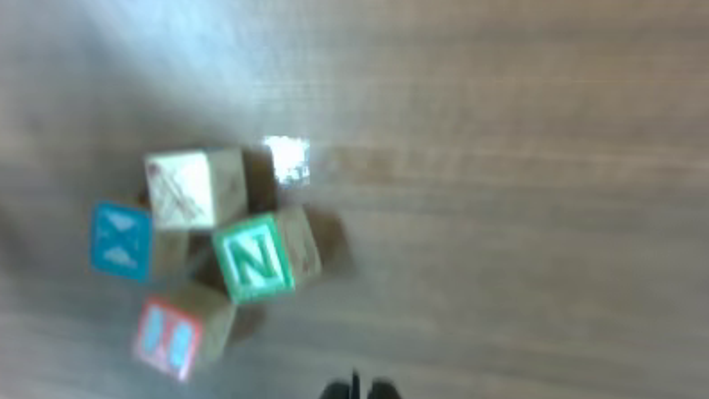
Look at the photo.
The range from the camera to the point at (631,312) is 0.213 m.
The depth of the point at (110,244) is 0.248 m.
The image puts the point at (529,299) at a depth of 0.224 m.
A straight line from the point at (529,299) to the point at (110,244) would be 0.174 m long.
